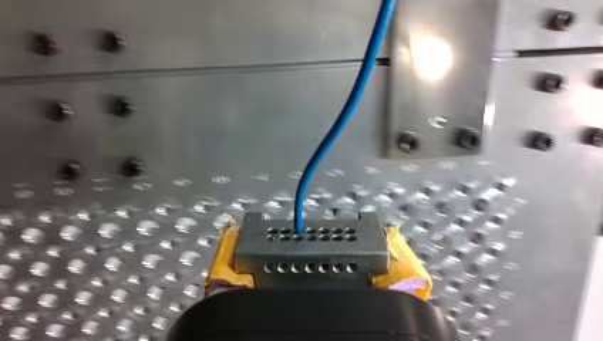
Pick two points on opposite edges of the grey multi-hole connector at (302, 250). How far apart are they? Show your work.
Physical size ≈ 4.0 cm
Edge pixels: (235, 250), (387, 250)
Size in pixels = 387 - 235 = 152 px
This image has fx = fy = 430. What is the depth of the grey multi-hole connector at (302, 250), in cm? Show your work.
Distance = focal length * physical size / size in pixels = 430 * 4.0 / 152 = 11.3 cm
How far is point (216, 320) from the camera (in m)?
0.079
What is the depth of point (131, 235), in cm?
23.1
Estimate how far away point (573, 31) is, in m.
0.210
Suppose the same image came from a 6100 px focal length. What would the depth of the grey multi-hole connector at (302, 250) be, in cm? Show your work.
Distance = focal length * physical size / size in pixels = 6100 * 4.0 / 152 = 160.5 cm
